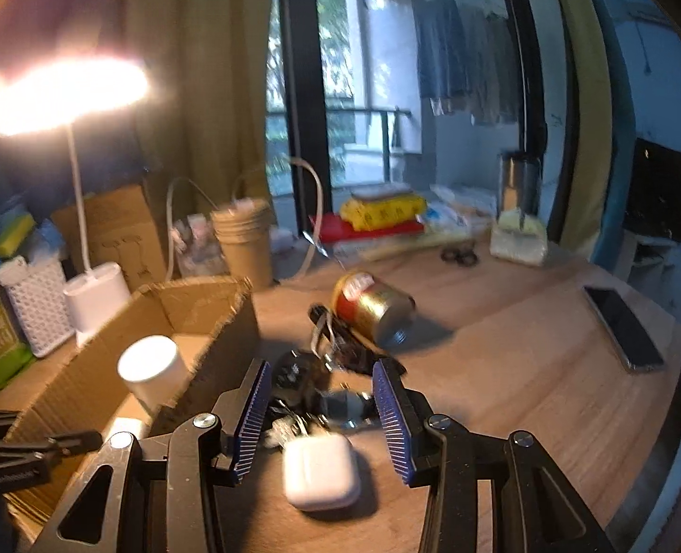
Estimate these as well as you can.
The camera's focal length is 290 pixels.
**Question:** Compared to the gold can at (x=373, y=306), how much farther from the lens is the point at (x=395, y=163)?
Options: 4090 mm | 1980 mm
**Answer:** 1980 mm

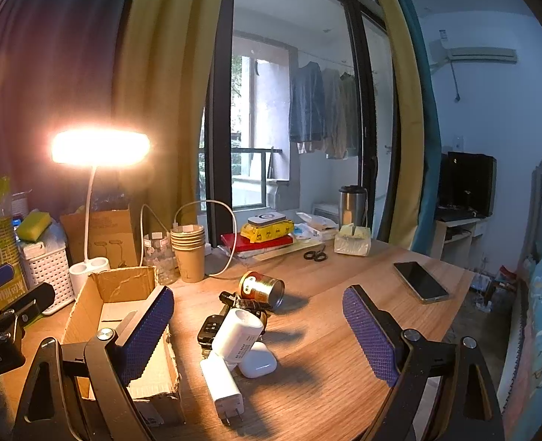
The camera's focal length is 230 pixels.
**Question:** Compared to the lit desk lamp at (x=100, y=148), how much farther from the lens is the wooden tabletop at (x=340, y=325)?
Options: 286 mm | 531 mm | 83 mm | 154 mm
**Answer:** 83 mm

